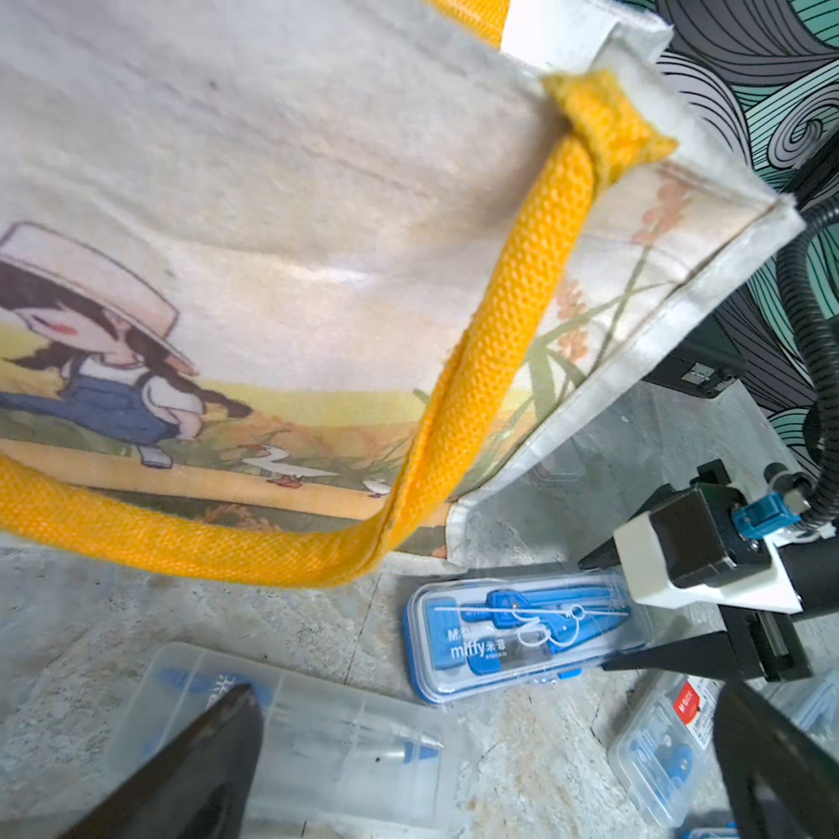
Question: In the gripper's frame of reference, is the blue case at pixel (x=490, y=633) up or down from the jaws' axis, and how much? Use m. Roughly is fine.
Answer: The gripper's vertical error to the blue case at pixel (x=490, y=633), expressed in its own frame, is 0.11 m down.

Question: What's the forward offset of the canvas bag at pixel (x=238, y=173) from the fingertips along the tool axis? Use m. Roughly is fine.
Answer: 0.03 m from the fingertips.

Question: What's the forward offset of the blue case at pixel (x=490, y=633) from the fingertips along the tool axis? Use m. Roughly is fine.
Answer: 0.11 m from the fingertips.

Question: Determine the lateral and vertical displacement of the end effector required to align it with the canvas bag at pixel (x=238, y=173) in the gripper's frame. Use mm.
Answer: Go 44 mm to the left and 88 mm up.

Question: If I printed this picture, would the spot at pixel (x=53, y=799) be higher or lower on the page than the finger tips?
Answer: In the picture, the spot at pixel (x=53, y=799) appears lower than the finger tips.

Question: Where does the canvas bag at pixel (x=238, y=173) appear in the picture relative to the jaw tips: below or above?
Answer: In the picture, the canvas bag at pixel (x=238, y=173) is above the jaw tips.

